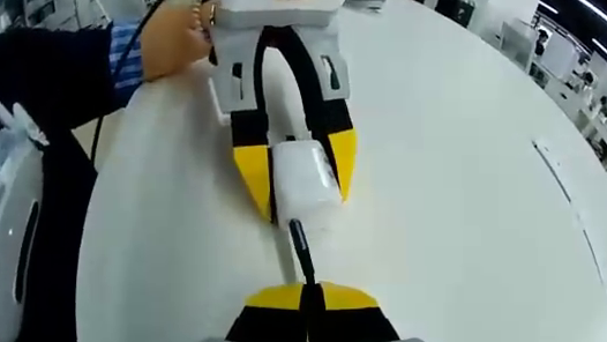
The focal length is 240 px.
### What distance separates the plug at x=300, y=243 from the round white table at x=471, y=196?
[a] 9 in
[b] 14 in
[c] 6 in
[c] 6 in

### 2.2 in of clearance, enough for the adapter?
[a] No
[b] Yes
[b] Yes

### Which of the plug and the round white table is at the greater distance from the camera?
[a] the round white table
[b] the plug
[a] the round white table

### From where this photo was taken, how far away is the adapter?
[a] 12 in
[b] 5 in
[b] 5 in

